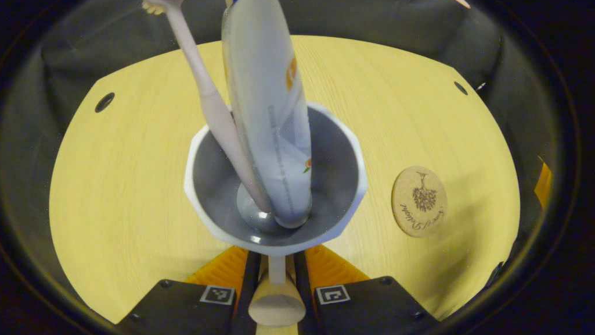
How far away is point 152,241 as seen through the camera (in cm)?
12.6

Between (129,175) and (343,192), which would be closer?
(343,192)

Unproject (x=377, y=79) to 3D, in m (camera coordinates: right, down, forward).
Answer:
(0.134, -0.155, 0.247)

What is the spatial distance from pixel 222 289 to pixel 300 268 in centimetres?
4.6

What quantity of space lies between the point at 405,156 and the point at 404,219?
0.083 meters

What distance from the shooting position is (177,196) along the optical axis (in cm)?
14.9

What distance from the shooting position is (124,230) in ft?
0.400

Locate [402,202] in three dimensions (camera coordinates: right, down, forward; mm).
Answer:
(113, 43, 173)

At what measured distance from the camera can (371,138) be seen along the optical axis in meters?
0.202

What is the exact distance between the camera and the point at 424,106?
242 mm

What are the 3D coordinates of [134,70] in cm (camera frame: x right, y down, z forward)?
(-32.7, -22.9, 21.9)

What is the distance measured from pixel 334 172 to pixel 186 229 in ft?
0.457

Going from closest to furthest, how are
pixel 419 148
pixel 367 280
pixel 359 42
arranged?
1. pixel 367 280
2. pixel 419 148
3. pixel 359 42

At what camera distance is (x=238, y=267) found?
9.1 cm

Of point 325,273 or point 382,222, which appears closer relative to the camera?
point 325,273

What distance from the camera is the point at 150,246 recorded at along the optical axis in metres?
0.123

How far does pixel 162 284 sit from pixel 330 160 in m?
0.120

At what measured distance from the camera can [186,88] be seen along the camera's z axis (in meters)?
0.204

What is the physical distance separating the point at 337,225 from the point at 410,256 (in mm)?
155

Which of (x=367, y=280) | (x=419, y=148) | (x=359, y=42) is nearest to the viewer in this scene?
(x=367, y=280)

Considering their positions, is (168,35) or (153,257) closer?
(153,257)

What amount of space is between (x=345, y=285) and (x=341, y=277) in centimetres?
1.3

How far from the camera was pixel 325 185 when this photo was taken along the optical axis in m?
0.113
